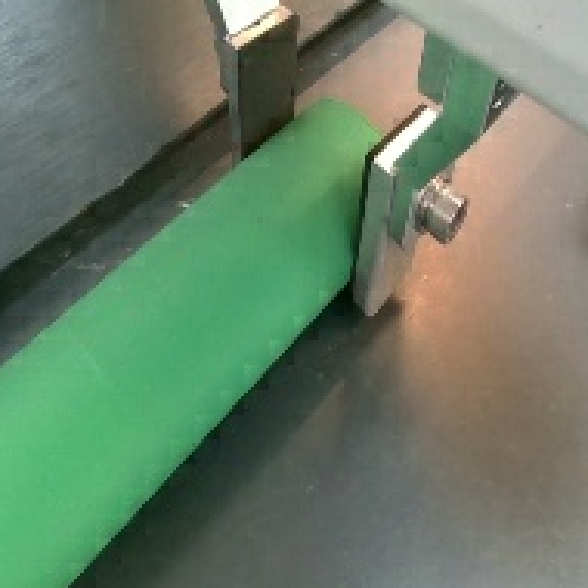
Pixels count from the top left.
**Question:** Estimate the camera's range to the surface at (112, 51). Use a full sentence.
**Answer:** The estimated depth of the surface at (112, 51) from the camera is 16.5 centimeters.

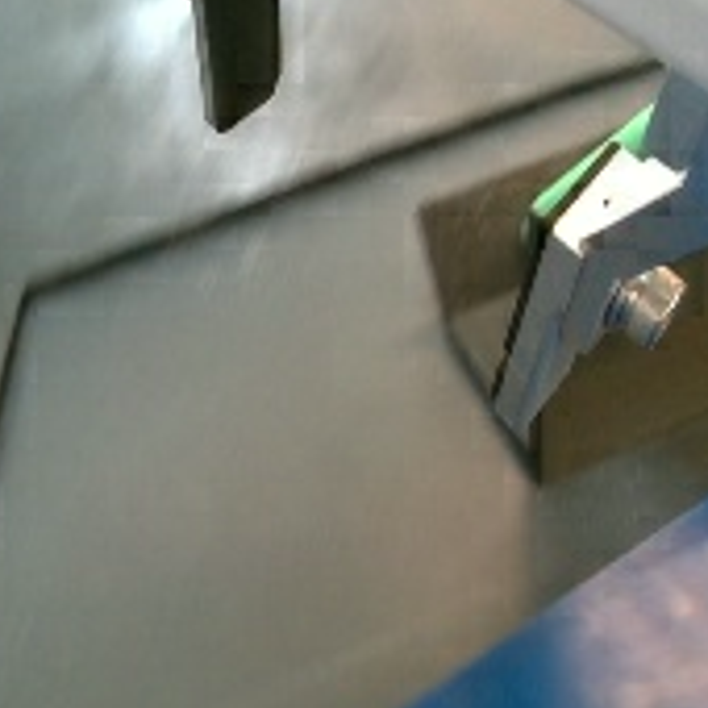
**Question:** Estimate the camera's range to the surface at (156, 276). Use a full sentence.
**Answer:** The estimated depth of the surface at (156, 276) from the camera is 37.1 centimeters.

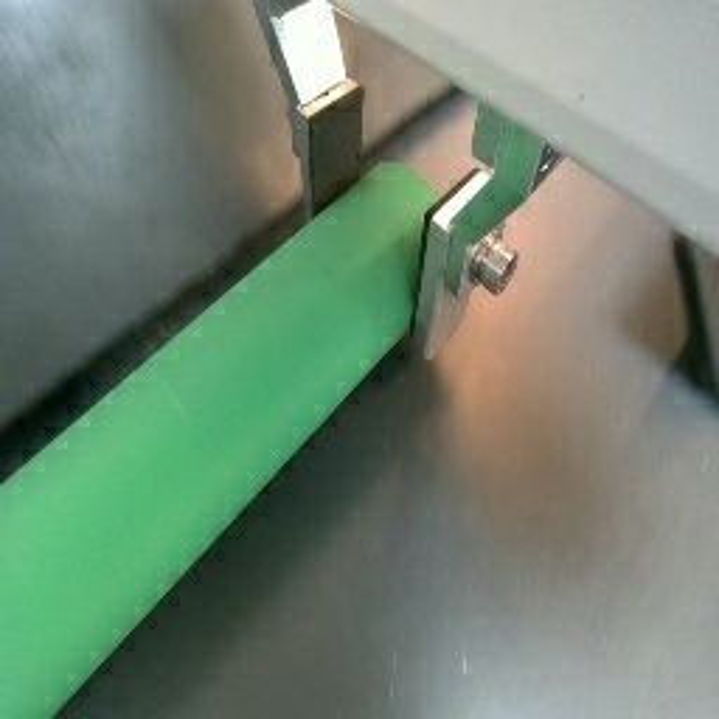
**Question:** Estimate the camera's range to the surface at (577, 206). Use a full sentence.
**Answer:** The estimated depth of the surface at (577, 206) from the camera is 19.1 centimeters.

